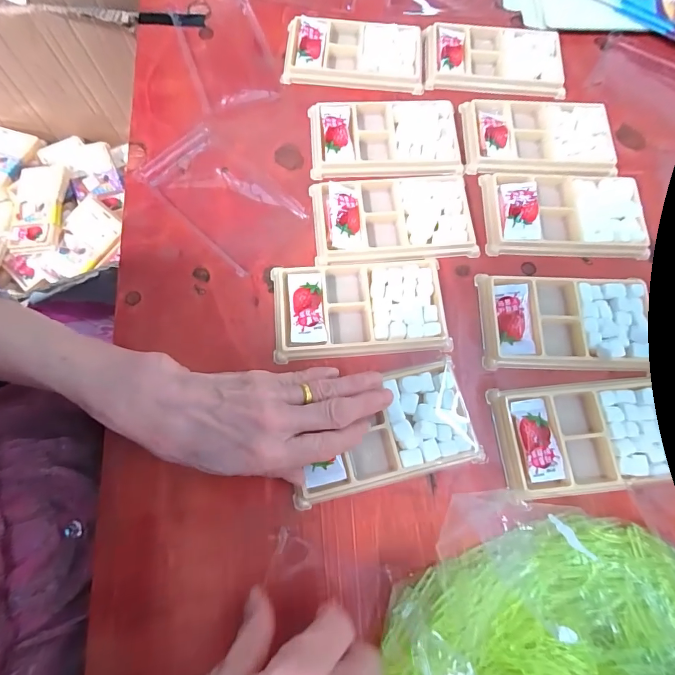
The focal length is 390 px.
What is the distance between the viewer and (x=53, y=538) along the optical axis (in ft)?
0.882

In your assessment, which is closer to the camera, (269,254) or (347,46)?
(269,254)

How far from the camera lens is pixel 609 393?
29.2 cm

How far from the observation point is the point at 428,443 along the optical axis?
0.277 metres

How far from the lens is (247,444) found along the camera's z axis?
0.230 meters

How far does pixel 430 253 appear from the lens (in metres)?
0.326

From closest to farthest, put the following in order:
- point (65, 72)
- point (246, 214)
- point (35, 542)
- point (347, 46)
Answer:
point (35, 542)
point (246, 214)
point (347, 46)
point (65, 72)

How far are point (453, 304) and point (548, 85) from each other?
0.831ft

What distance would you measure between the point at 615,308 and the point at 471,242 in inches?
4.91

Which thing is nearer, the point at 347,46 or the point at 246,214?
the point at 246,214

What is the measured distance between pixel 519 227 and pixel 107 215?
0.559 metres

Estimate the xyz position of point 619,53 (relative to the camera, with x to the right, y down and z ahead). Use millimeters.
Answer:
(293, -296, 410)

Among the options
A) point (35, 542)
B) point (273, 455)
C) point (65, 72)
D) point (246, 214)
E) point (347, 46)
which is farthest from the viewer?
point (65, 72)

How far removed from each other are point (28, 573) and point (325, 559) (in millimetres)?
194

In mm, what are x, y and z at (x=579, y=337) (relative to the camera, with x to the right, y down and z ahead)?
(186, 0, 302)

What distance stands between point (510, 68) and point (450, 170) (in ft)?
0.474

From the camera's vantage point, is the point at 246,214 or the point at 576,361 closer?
the point at 576,361

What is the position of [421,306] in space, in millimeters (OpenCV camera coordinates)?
(66, -24, 307)

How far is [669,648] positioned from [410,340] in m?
0.240

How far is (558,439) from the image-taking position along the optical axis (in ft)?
0.922

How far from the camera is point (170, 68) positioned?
38.2cm

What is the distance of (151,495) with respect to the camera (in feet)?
0.892

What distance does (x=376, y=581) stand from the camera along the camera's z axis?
25.3 centimetres
